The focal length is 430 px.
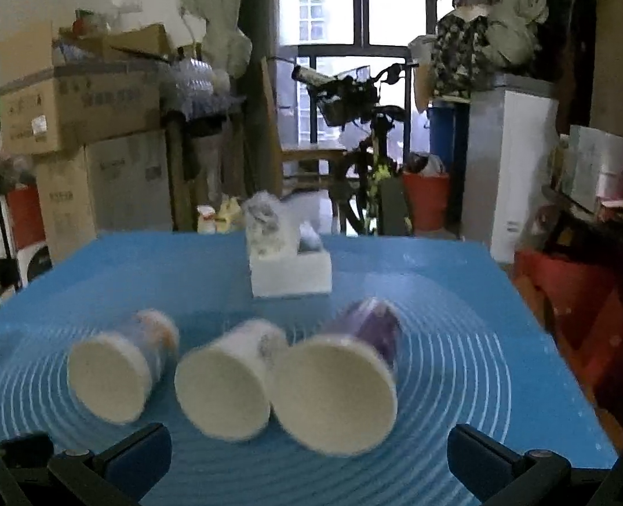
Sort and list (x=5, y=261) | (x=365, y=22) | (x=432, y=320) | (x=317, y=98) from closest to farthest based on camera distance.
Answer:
1. (x=432, y=320)
2. (x=5, y=261)
3. (x=317, y=98)
4. (x=365, y=22)

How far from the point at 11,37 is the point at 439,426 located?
1.325 m

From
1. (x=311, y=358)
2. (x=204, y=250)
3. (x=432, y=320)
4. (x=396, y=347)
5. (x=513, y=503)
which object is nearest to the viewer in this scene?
(x=513, y=503)

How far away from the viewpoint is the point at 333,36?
306.0 centimetres

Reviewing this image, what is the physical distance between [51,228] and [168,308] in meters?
0.961

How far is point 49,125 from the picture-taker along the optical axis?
0.953 metres

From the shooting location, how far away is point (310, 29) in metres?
3.063

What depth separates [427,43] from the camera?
245.6 cm

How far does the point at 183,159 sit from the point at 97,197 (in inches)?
18.42

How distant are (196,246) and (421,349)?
1.380 ft

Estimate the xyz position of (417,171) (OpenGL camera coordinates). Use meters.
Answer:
(0.565, 0.450, -2.286)

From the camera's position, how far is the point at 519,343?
0.390 meters

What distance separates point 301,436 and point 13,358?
323 mm

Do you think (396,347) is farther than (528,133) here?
No

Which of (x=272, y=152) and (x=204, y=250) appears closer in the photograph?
(x=204, y=250)

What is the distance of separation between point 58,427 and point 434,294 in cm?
41.5

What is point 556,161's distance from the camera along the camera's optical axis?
46.43 inches

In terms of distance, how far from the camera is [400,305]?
18.49 inches

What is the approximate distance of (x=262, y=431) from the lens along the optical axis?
11.21 inches

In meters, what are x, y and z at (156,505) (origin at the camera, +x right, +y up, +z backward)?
(-0.095, -0.148, -0.217)

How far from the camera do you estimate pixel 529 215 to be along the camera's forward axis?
146.7cm

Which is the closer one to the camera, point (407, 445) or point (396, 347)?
point (407, 445)

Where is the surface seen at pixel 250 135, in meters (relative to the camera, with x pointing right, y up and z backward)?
(-0.325, 0.642, -2.295)
